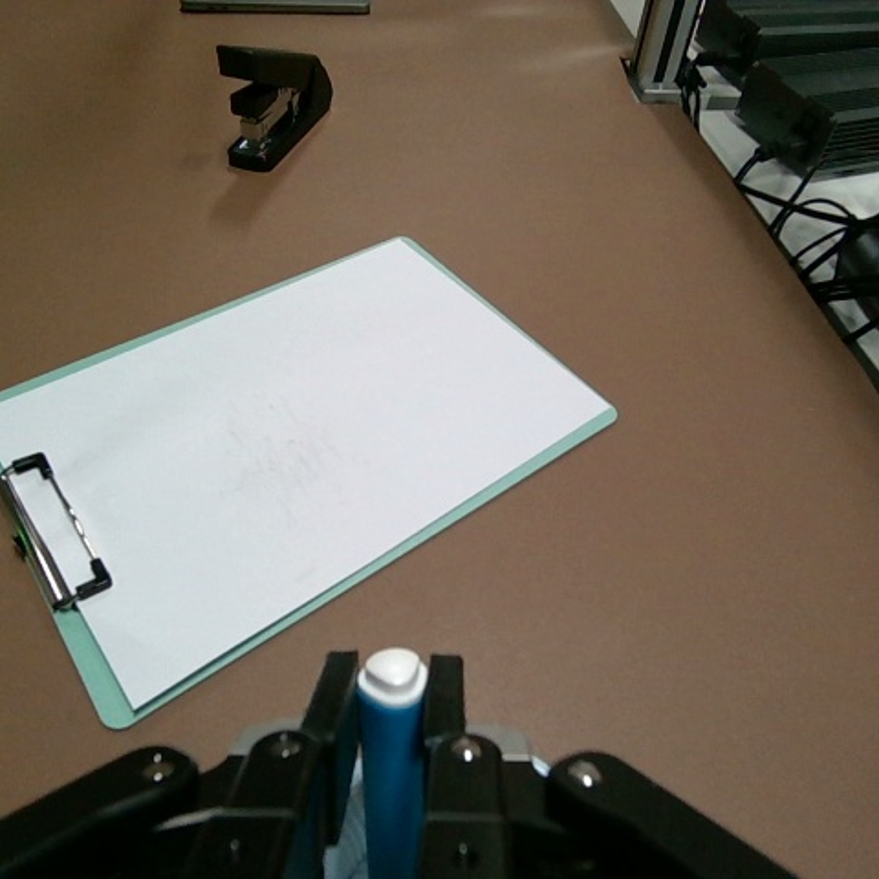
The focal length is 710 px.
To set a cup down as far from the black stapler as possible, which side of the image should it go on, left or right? Right.
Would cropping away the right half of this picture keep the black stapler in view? Yes.
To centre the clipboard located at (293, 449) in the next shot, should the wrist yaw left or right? Left.
